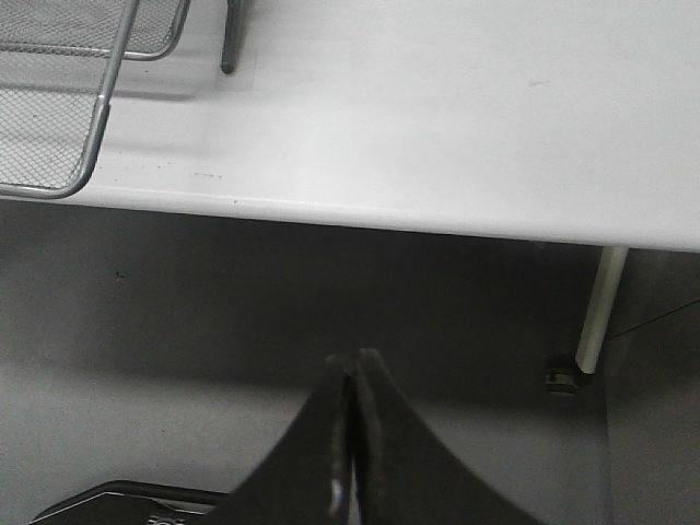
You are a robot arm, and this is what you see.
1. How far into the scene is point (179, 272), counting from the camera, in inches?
45.6
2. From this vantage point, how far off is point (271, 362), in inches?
43.0
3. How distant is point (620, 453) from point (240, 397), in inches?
27.4
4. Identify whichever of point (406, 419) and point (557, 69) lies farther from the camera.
point (557, 69)
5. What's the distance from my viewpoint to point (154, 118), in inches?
16.2
